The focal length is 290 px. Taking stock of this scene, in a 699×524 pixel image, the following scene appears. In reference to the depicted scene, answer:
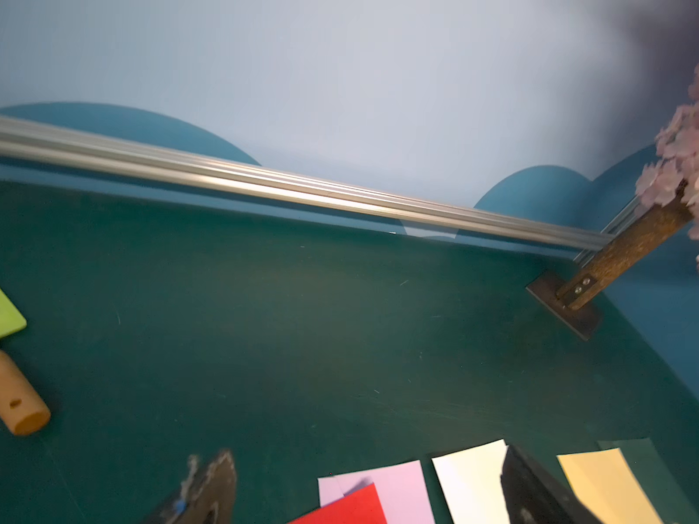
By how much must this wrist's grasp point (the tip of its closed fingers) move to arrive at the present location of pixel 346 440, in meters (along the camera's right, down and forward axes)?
(-0.009, 0.116, 0.203)

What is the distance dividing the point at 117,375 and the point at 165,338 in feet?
0.159

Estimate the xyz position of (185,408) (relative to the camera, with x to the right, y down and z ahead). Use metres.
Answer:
(-0.155, 0.131, 0.280)

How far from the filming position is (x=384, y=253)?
52.1cm

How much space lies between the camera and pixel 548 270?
25.34 inches

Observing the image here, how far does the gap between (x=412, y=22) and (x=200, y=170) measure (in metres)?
0.324

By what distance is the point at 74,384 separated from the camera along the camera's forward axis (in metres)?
0.273

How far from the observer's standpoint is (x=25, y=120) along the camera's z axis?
36.6 centimetres

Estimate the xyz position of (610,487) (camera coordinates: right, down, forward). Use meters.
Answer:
(0.332, 0.266, 0.329)

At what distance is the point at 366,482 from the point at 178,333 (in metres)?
0.246

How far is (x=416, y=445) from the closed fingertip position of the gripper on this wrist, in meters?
0.262

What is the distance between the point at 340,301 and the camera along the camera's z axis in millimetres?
417

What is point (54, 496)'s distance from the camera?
220 millimetres

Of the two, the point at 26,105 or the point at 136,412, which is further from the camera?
the point at 26,105

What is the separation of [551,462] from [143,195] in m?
0.648

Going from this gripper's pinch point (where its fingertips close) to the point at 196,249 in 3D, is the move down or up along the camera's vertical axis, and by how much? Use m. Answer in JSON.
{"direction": "up", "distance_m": 0.071}

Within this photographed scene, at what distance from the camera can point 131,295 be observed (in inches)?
13.60

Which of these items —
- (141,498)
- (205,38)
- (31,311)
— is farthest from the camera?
(205,38)

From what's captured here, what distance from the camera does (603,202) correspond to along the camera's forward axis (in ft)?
2.109

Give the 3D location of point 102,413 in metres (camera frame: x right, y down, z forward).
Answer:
(-0.216, 0.125, 0.263)

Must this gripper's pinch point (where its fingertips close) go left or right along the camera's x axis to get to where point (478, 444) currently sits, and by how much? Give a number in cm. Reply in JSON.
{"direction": "right", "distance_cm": 14.8}

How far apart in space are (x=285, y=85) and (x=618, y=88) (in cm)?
52.6

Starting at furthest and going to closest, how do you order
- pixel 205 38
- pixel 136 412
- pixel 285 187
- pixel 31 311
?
pixel 285 187 → pixel 205 38 → pixel 31 311 → pixel 136 412

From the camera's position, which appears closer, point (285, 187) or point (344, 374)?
point (344, 374)

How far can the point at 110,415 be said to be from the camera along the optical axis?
26.3 cm

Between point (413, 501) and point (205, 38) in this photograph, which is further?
point (205, 38)

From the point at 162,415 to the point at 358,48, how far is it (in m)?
0.441
